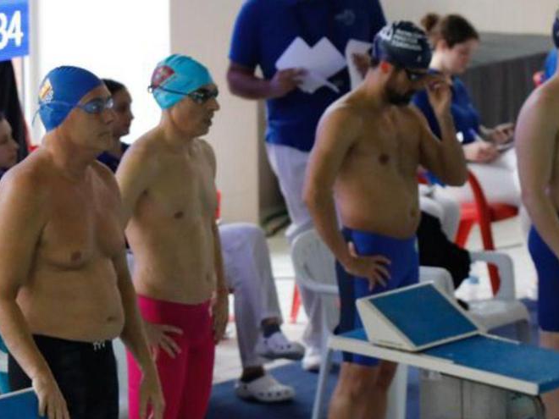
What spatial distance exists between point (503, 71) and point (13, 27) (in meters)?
10.2

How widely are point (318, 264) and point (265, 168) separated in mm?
9409

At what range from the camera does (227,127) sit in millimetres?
19546

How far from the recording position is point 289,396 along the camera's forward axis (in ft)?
38.9

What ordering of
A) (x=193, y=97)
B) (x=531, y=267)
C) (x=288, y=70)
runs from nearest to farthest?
(x=193, y=97) → (x=288, y=70) → (x=531, y=267)

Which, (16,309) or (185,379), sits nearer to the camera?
(16,309)

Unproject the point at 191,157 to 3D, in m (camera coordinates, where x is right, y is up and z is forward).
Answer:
(-0.26, 0.16, 8.42)

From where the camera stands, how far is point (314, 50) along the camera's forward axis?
1206cm

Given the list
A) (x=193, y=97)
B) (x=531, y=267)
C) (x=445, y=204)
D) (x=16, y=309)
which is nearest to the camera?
(x=16, y=309)

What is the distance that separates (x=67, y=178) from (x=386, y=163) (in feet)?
8.32

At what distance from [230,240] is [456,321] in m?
3.96

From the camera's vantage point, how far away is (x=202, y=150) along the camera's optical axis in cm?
862

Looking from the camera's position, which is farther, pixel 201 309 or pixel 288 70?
pixel 288 70

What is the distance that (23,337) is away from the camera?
6.37m

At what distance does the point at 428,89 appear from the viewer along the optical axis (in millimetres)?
9508

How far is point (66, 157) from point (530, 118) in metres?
3.32

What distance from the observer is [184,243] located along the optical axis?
8.30m

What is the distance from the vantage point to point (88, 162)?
682 centimetres

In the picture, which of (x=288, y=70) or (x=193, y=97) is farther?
(x=288, y=70)

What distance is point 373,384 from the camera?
9.16 metres

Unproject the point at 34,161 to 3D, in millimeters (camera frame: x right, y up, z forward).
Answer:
(-587, 116, 6687)

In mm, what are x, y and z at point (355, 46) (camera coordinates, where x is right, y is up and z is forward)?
(325, 700, 11969)

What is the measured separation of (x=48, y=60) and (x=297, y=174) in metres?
4.73
